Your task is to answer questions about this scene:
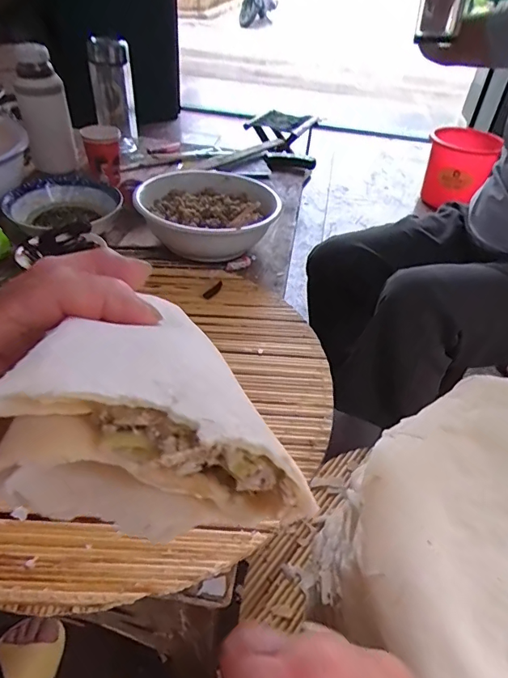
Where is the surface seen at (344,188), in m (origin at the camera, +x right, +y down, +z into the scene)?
(0.489, -0.813, 2.488)

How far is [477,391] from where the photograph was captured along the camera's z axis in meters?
0.439

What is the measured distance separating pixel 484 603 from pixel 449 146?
2260mm

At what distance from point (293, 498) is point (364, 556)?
27.1 cm

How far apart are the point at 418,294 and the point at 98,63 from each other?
34.24 inches

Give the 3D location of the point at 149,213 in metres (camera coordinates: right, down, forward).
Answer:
(-0.166, -0.199, 0.727)

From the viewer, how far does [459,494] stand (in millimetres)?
363

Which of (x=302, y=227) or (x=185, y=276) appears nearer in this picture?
(x=185, y=276)

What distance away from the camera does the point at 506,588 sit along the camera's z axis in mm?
312

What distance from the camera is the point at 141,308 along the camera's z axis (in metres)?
0.191

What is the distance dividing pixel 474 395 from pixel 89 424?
41.0cm

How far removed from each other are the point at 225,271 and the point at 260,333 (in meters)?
0.171

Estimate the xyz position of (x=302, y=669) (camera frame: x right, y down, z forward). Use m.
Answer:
(0.009, 0.062, 0.086)

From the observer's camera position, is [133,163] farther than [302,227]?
No

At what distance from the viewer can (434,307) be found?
2.256 ft

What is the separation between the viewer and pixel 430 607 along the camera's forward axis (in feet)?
0.988

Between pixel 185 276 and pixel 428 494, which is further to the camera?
pixel 185 276

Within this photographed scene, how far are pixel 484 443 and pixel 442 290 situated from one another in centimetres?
33.4

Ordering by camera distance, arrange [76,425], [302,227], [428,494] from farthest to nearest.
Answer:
[302,227] > [428,494] > [76,425]

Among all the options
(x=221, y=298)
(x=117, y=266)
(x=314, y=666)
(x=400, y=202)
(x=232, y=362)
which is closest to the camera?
(x=314, y=666)

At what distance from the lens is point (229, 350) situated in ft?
1.777

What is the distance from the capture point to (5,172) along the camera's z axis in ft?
2.664

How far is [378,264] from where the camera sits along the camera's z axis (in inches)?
36.13
